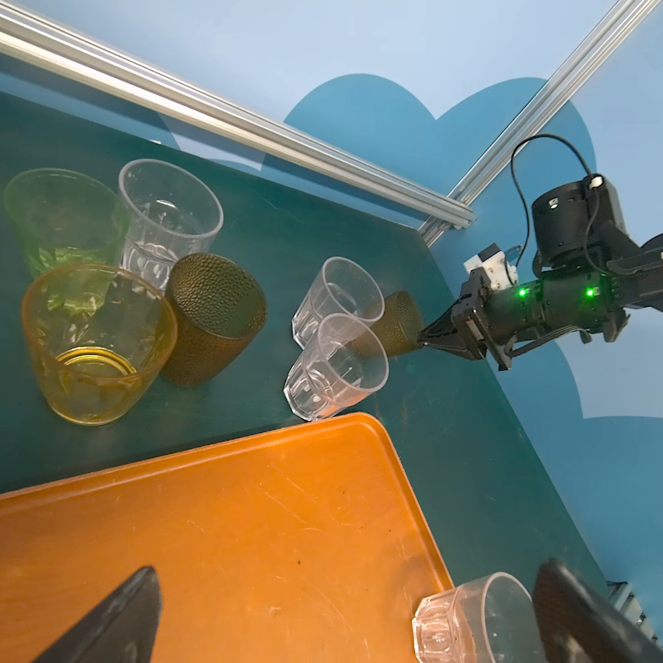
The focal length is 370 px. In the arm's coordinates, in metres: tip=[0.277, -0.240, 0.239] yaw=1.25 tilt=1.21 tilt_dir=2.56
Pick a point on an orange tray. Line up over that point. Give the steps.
Orange tray: at (198, 517)
Where the gripper would land: (148, 643)
Gap right in the picture ≈ 0.014 m
Gap up in the picture ≈ 0.076 m
Picture right, in the arm's axes = (cos(yaw), sin(yaw)) = (cos(1.25), sin(1.25)) = (0.315, 0.949)
Picture up, in the arm's axes = (-sin(yaw), cos(yaw)) = (-0.949, 0.315)
Move = gap right × picture right + gap up × picture up = 0.014 × (0.315, 0.949) + 0.076 × (-0.949, 0.315) = (-0.068, 0.037) m
Target = tip + move = (0.277, -0.240) + (-0.068, 0.037) = (0.209, -0.203) m
Distance to move = √((-0.068)² + 0.037²) = 0.077 m
Lined up before moving (within 0.02 m)? 0.077 ≥ 0.02, so no
